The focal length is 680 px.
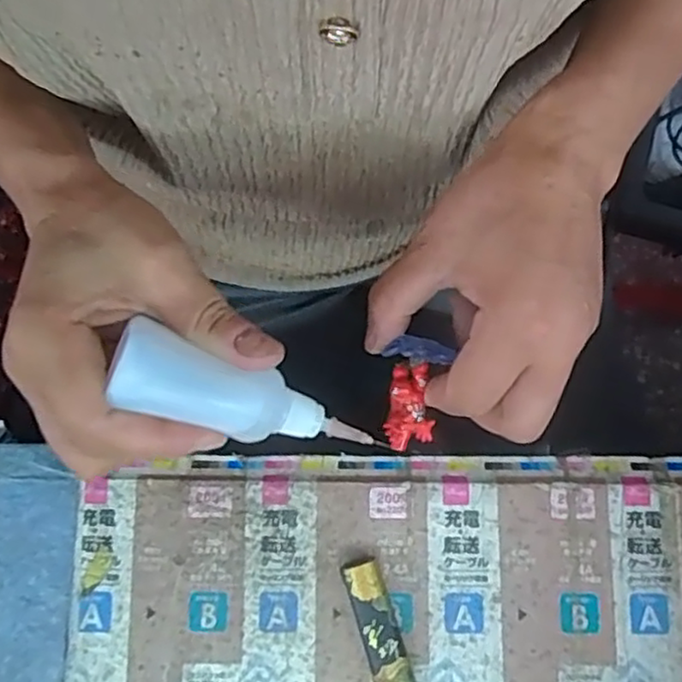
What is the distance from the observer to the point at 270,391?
248 millimetres

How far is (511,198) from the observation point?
10.50 inches

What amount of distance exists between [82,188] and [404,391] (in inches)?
6.28

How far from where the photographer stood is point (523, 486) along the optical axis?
0.364m

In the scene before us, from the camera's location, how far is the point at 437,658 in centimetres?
34.9

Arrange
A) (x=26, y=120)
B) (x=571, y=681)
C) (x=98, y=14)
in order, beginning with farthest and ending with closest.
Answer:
(x=571, y=681) → (x=26, y=120) → (x=98, y=14)

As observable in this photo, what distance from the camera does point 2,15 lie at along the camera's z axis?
0.843 feet

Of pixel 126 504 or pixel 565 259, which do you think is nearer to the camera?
pixel 565 259

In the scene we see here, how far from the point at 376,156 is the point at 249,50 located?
3.84 inches

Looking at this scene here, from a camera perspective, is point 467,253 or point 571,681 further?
point 571,681

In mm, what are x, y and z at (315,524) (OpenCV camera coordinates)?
(-13, 97, 360)

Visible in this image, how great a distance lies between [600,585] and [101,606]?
0.852ft

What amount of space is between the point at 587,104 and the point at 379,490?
0.696 ft

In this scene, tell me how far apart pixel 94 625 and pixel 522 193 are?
29.8 cm

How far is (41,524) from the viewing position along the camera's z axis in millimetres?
358

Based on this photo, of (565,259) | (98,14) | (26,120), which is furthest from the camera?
(26,120)

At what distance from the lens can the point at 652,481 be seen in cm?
36.6

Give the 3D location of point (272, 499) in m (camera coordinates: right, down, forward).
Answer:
(-0.037, 0.084, 0.362)

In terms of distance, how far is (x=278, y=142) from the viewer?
332 mm

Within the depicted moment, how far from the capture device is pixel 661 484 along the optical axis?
1.194 ft

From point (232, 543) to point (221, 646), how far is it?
0.170 feet

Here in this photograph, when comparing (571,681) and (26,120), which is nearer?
(26,120)

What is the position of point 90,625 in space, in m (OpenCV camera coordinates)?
(-0.130, 0.147, 0.351)
